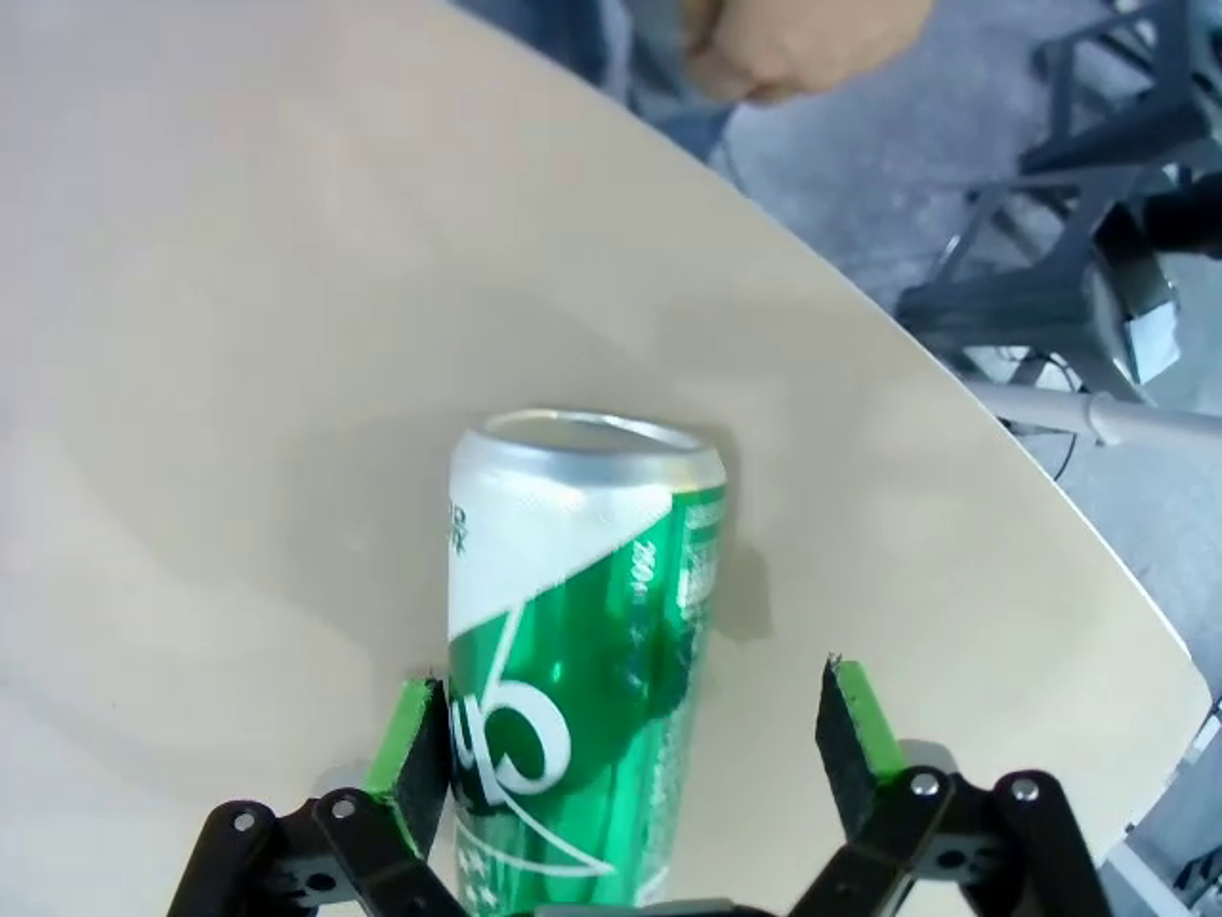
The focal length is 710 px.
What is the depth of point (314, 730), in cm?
18.0
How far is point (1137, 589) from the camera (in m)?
0.174
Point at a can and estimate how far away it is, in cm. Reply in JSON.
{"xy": [583, 511], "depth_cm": 11.4}
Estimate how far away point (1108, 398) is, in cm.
61.0
